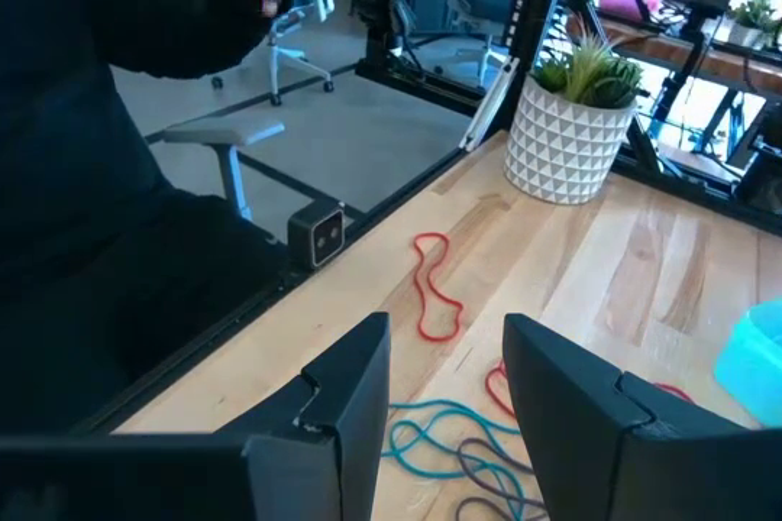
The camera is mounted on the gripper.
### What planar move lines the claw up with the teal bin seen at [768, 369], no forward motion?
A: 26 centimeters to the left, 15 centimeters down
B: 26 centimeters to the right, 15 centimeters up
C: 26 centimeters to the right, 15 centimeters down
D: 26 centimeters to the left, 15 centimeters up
C

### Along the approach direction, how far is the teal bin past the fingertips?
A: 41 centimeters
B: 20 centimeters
B

